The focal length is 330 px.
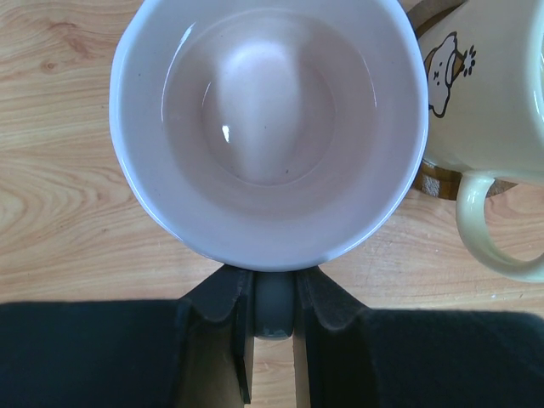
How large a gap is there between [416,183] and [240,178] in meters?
0.107

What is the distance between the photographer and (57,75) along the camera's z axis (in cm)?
17.8

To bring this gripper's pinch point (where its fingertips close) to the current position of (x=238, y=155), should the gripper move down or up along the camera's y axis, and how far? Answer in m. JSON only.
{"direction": "up", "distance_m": 0.039}

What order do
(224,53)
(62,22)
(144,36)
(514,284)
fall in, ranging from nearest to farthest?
1. (144,36)
2. (224,53)
3. (62,22)
4. (514,284)

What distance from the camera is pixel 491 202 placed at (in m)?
0.194

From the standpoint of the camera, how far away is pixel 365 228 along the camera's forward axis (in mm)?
99

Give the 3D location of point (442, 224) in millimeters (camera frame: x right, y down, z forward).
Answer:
(98, 11, 197)

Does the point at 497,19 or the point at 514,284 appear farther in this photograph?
the point at 514,284

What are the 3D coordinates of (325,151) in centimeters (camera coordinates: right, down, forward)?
(1.9, -2.2, 13.3)

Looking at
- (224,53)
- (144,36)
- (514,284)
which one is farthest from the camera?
(514,284)

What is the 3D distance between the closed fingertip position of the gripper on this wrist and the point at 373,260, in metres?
0.080

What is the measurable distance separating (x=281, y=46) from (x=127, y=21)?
10.4 centimetres

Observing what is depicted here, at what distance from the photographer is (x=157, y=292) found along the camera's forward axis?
0.670 feet

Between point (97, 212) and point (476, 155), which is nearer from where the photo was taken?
point (476, 155)

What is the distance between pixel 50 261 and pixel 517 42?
9.54 inches

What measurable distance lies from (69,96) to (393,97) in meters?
0.172

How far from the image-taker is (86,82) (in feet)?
0.587

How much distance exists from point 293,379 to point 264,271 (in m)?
0.149

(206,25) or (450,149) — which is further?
(450,149)

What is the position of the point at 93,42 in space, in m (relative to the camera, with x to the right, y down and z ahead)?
(-0.098, -0.088, 0.175)

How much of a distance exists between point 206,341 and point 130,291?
0.182m

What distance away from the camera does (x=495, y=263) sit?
138 mm

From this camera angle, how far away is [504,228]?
0.197 metres

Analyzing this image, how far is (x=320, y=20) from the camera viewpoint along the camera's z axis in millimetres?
107

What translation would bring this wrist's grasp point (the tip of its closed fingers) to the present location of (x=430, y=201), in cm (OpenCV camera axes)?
(9.1, -2.2, 4.4)

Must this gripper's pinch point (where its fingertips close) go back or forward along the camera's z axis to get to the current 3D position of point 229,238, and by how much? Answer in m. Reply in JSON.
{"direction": "back", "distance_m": 0.044}

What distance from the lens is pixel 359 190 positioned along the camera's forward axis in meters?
0.108
